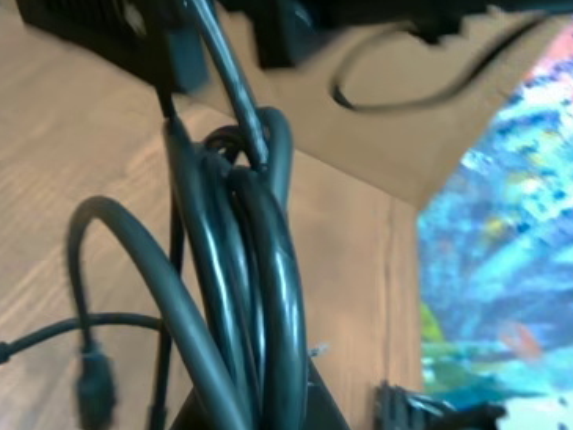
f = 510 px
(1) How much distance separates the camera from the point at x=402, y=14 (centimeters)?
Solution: 15.8 centimetres.
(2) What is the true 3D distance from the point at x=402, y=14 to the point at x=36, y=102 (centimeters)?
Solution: About 64.2 centimetres.
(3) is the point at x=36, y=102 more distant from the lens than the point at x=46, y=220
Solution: Yes.
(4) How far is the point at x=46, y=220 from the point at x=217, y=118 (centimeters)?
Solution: I'd say 36.6 centimetres.
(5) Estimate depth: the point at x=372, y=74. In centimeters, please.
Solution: Roughly 76.6 centimetres from the viewpoint.
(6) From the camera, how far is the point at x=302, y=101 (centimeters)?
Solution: Close to 81.2 centimetres.
